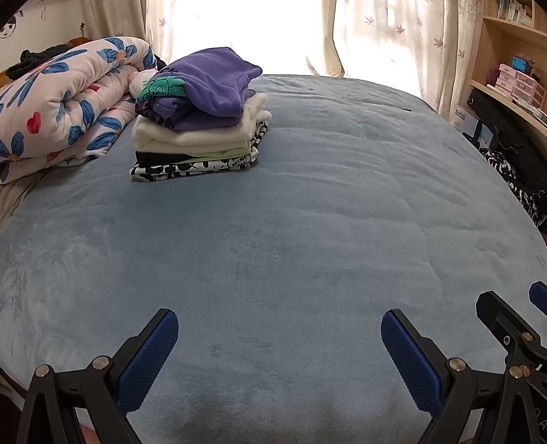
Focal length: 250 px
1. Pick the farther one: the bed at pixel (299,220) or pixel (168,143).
pixel (168,143)
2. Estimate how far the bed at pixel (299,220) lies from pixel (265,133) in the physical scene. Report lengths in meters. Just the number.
0.277
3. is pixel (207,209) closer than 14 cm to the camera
no
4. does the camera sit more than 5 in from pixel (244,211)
yes
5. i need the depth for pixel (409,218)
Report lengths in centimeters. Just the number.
30.3
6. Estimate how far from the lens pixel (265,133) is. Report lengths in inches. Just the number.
19.4
